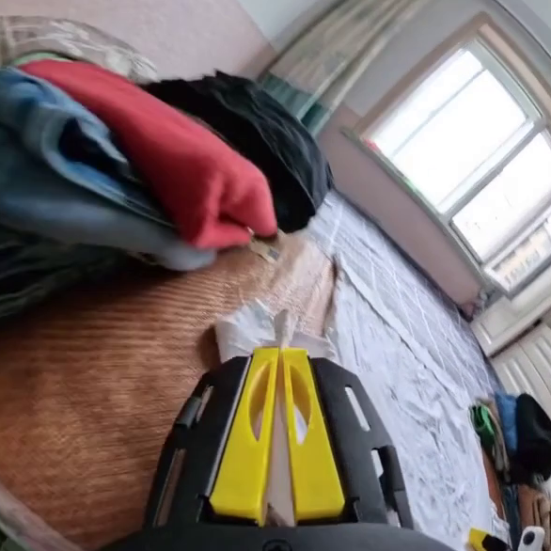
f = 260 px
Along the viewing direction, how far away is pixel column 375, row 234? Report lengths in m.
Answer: About 3.824 meters from the camera.
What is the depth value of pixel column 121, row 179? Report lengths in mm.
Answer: 327 millimeters.
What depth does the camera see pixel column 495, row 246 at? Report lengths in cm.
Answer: I'd say 436.6 centimeters.
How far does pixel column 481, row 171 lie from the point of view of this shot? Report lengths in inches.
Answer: 156.4 inches, roughly.
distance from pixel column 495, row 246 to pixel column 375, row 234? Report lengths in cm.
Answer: About 296.7 centimeters apart.
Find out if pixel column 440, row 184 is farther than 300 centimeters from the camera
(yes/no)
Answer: yes
